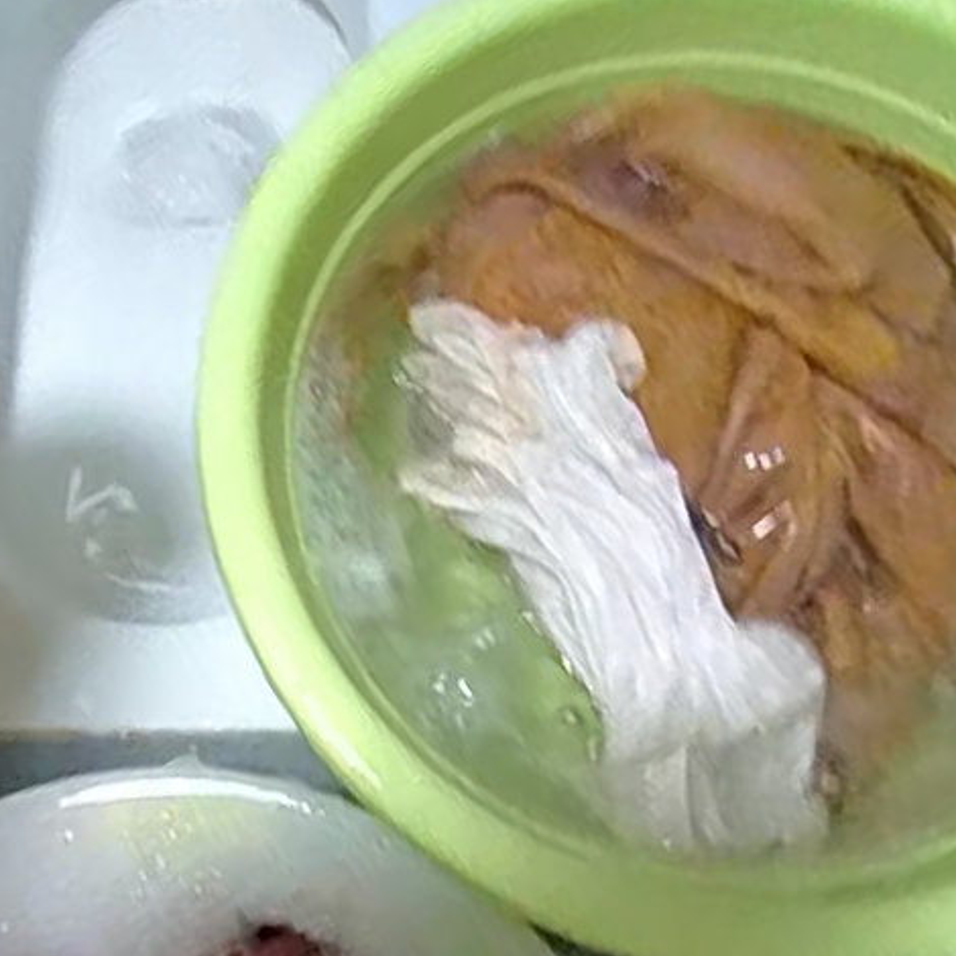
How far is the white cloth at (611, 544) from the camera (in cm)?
49.9
